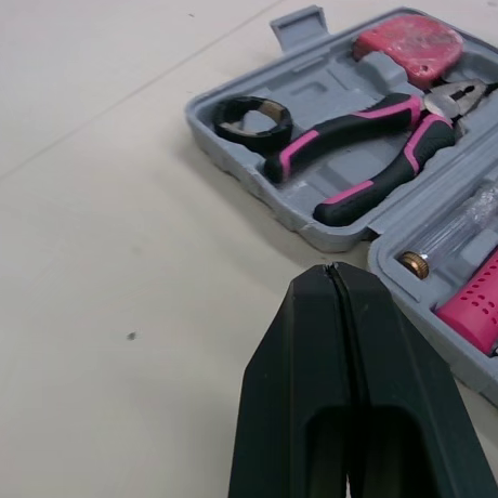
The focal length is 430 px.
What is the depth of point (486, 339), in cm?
15.6
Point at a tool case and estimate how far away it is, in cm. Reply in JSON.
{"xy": [316, 79], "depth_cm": 26.0}
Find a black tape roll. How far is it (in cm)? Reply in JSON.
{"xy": [227, 116], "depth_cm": 23.2}
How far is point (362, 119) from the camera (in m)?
0.225
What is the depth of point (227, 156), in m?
0.210
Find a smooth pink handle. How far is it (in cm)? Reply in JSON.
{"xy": [477, 312], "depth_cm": 16.1}
